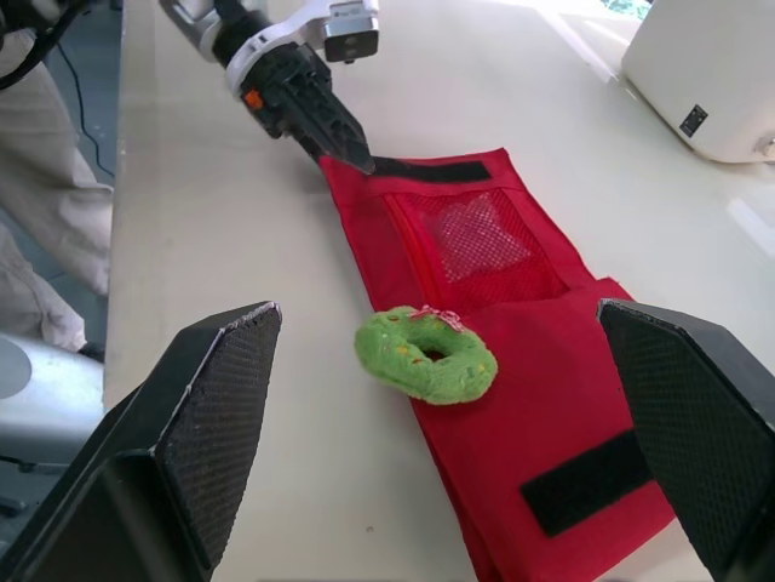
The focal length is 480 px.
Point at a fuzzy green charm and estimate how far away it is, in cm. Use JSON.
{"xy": [400, 342], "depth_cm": 26.4}
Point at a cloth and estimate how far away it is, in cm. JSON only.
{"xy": [52, 194], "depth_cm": 84.6}
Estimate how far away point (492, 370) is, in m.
0.258
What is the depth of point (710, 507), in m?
0.068
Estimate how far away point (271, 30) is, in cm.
33.3
